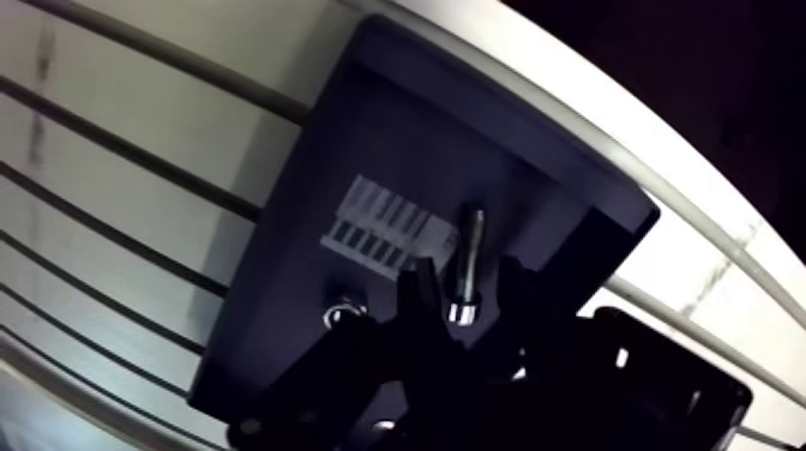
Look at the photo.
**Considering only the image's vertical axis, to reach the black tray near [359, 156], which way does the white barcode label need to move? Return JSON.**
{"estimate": "up"}

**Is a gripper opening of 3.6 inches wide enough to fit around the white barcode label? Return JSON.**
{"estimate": true}

